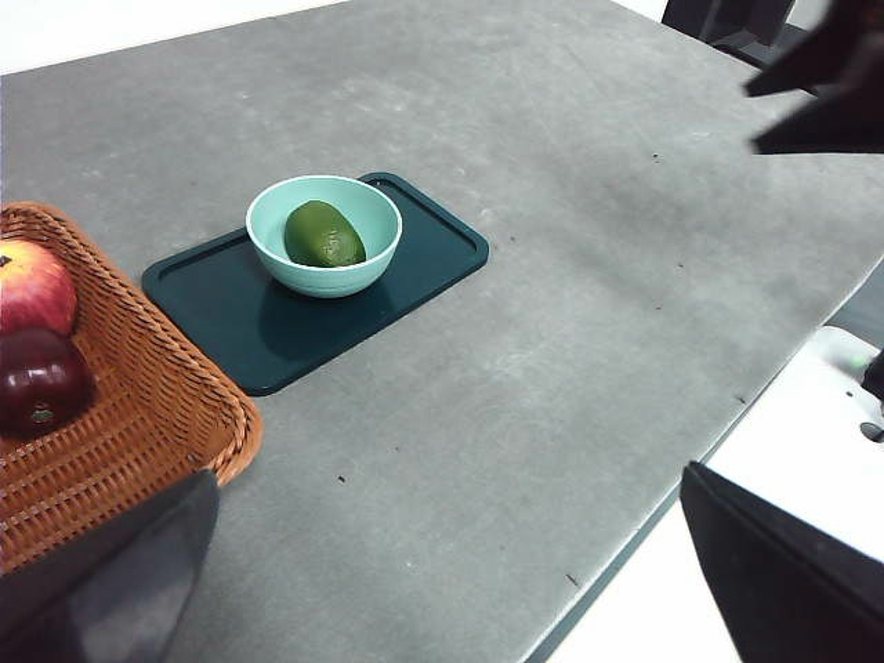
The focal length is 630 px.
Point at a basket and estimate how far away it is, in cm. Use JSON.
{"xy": [126, 413], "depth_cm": 41.9}
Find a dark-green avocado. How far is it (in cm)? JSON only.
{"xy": [323, 235], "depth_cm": 50.5}
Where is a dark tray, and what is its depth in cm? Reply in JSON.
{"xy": [263, 333], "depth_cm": 48.8}
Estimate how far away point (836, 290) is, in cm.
62.0
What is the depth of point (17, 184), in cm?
57.2
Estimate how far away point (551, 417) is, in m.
0.472
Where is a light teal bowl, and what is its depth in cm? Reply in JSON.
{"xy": [362, 268], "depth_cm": 48.9}
